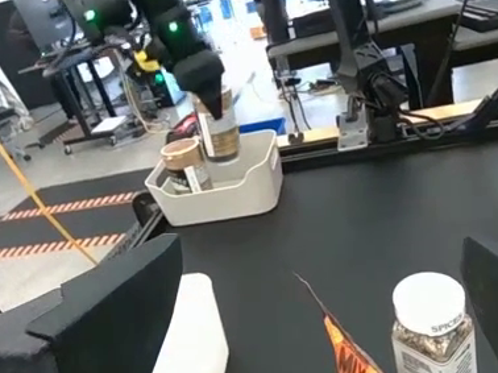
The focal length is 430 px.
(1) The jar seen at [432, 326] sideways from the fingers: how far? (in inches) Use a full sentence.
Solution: The horizontal offset in the image from the tool tip to the jar seen at [432, 326] is 3.1 in right.
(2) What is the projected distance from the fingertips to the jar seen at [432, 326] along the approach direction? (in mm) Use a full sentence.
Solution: The axial distance from the jaws to the jar seen at [432, 326] is 117 mm.
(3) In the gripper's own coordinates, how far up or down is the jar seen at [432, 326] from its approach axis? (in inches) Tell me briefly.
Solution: The gripper should go 4.5 in down.
